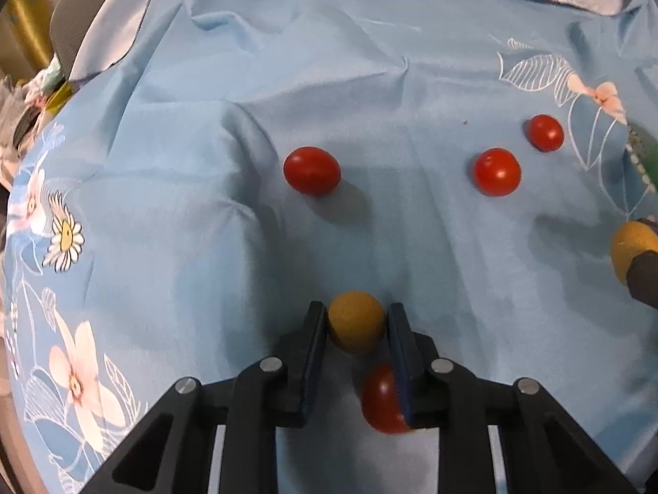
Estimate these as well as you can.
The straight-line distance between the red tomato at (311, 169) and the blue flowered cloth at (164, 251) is 9 centimetres.
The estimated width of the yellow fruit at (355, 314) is 2 centimetres.
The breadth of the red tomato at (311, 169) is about 3 centimetres.
